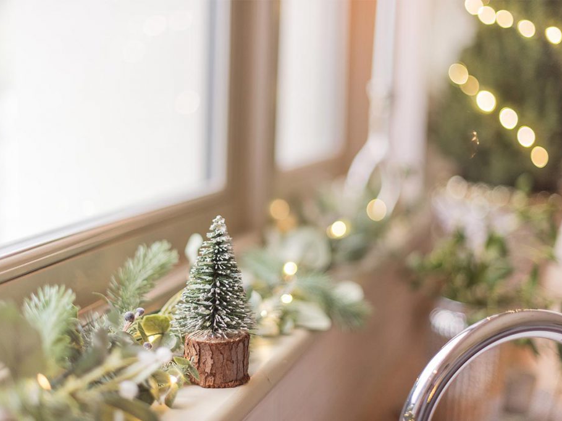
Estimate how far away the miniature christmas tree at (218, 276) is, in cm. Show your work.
Edges: (216, 216), (249, 332)
Real size ≈ 10.2 cm
Size in pixels = √((249 - 216)² + (332 - 216)²) = 121 px
Focal length ≈ 630 px
Depth = focal length · real size / size in pixels = 630 · 10.2 / 121 = 53.1 cm
